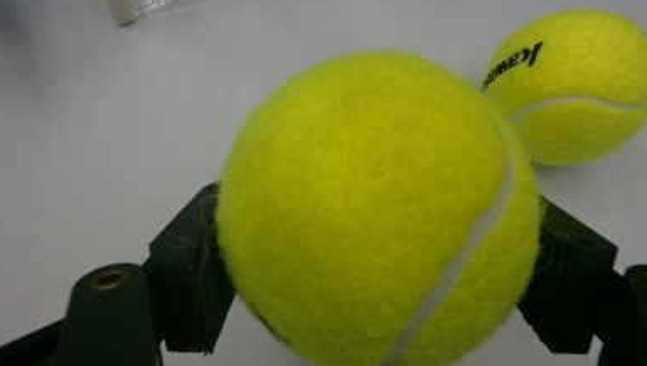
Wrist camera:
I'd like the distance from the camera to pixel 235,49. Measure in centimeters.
I'd say 21.1 cm.
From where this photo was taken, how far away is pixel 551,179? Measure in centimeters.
Its depth is about 17.6 cm.
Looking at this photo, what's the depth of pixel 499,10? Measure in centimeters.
Looks like 22.5 cm.
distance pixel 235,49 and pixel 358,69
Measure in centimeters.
Best guess: 17.0 cm.
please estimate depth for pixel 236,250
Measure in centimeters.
6.2 cm or so.
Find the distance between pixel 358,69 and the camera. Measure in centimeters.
Roughly 6.1 cm.
